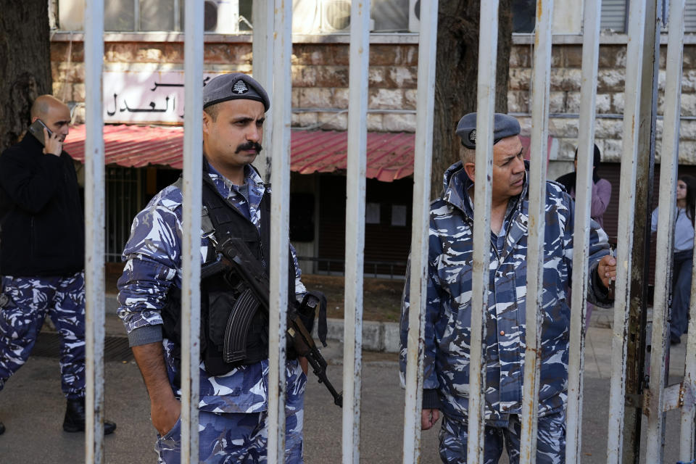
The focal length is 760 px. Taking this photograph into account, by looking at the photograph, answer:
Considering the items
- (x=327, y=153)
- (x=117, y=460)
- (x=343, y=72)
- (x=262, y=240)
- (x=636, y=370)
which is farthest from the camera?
(x=343, y=72)

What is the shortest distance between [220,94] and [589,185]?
1260mm

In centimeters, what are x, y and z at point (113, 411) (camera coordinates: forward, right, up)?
(527, -164, -125)

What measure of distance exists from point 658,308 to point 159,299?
148cm

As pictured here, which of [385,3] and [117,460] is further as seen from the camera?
[385,3]

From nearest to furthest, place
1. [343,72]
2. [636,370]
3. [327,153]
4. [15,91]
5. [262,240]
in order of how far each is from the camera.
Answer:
[636,370] < [262,240] < [15,91] < [327,153] < [343,72]

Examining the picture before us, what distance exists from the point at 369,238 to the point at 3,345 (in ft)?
25.4

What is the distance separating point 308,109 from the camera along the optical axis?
38.3 feet

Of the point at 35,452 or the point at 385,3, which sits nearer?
the point at 35,452

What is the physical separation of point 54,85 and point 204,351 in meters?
11.2

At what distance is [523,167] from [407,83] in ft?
28.7

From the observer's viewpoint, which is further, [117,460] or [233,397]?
[117,460]

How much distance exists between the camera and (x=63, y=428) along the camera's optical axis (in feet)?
15.7

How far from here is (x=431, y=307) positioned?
2914 millimetres

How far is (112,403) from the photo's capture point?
5.45 m

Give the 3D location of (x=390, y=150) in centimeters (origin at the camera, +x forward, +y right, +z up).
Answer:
(987, 55, 106)

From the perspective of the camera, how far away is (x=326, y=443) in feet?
15.7

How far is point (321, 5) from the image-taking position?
37.8 ft

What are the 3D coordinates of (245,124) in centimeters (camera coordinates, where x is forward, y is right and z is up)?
(249, -34, 35)

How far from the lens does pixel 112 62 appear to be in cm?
1216

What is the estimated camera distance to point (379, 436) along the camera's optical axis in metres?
4.92

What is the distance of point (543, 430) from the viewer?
9.30ft

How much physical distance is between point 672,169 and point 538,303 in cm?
51
